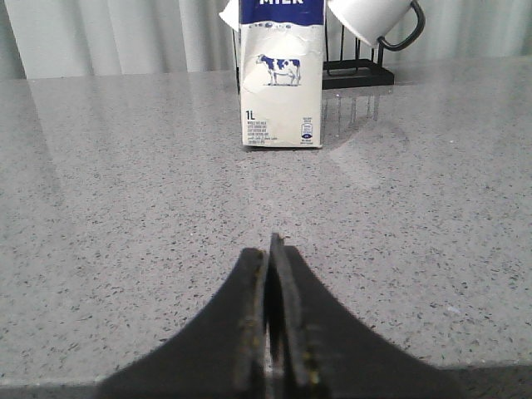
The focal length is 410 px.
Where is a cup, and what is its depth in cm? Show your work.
Position in the image: (370, 18)
Opposite edges: (344, 25), (424, 25)
Size in pixels = 424 − 344 = 80 px
Real size ≈ 10.0 cm
Distance = focal length × real size / size in pixels = 410 × 10.0 / 80 = 51.2 cm
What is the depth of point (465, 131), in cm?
40.9
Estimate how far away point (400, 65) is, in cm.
71.4
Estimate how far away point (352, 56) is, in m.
0.759
